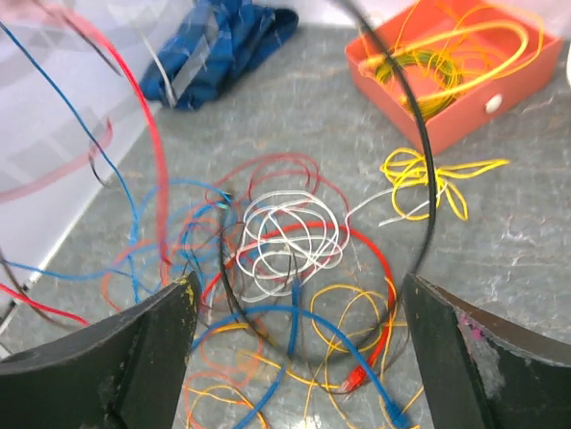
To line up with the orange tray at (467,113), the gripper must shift right.
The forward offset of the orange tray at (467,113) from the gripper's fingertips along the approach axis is 310 millimetres.
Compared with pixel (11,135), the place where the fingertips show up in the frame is lower.
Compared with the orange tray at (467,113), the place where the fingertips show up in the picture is lower.
